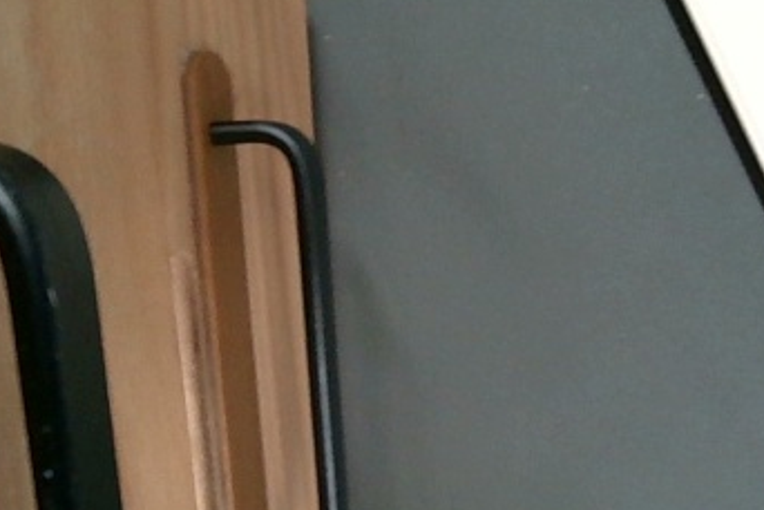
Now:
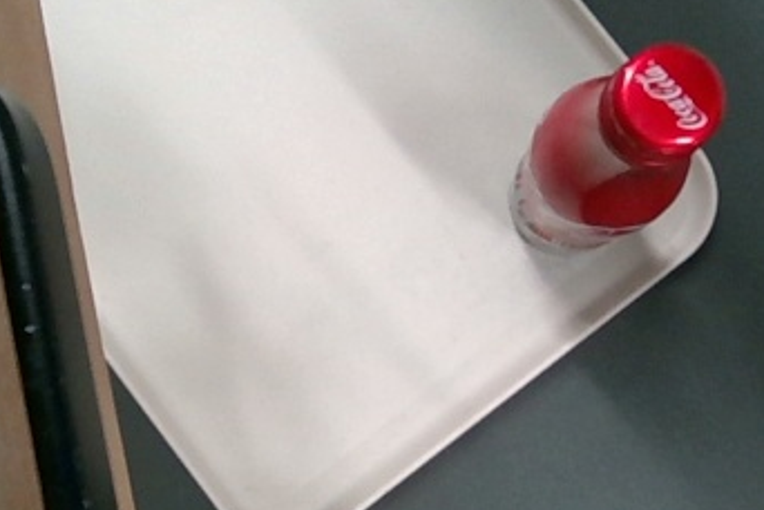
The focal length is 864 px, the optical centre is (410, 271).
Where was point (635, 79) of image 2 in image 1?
out of view
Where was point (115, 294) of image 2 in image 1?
out of view
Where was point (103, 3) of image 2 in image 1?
out of view
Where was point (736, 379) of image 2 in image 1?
out of view
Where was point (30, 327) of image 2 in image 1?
moved
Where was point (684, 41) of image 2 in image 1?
out of view
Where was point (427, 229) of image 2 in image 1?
out of view
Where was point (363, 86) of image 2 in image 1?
out of view
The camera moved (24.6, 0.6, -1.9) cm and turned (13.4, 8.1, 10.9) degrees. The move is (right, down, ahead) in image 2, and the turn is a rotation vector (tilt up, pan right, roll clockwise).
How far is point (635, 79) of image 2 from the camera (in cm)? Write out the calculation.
In image 1: out of view, so can't triangulate
Depth by eye ≈ 21.3 cm
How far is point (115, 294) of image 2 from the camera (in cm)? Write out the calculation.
In image 1: out of view, so can't triangulate
Depth by eye ≈ 40.0 cm
